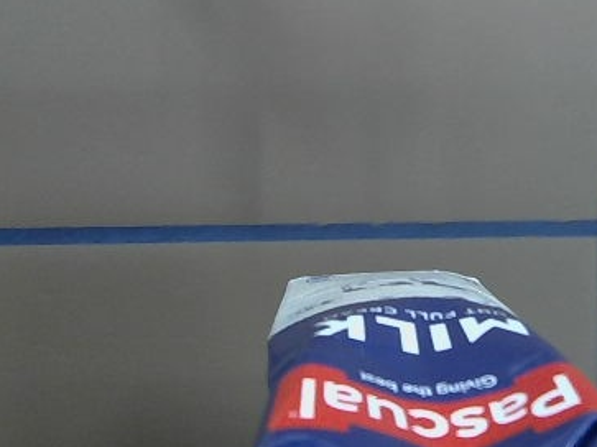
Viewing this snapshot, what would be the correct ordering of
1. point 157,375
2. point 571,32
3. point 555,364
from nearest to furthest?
1. point 555,364
2. point 571,32
3. point 157,375

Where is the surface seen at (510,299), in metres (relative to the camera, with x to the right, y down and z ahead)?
(0.122, 0.044, 0.433)

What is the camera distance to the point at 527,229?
0.429m

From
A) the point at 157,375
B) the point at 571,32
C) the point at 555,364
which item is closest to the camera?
the point at 555,364

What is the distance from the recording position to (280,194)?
43.6 centimetres

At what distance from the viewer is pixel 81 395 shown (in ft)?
1.480

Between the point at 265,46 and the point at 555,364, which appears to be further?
the point at 265,46

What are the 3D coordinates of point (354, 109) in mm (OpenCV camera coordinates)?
(32, -65, 430)

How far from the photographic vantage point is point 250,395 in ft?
1.460

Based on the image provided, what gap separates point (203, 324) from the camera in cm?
44.4

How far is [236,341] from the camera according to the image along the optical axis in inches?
17.45

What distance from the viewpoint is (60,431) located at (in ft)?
1.488

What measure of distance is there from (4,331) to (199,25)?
20.3 cm

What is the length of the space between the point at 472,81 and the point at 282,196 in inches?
4.99

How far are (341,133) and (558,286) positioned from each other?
153 millimetres

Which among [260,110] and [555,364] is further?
[260,110]

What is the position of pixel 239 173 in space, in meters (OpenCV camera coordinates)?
(-0.033, -0.028, 0.437)

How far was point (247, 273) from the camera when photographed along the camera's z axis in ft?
1.445

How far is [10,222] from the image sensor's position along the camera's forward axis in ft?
1.466

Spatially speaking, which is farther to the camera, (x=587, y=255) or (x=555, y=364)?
(x=587, y=255)

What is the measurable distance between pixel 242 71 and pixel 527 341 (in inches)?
11.32

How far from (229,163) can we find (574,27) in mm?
211

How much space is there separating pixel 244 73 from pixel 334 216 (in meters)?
0.095
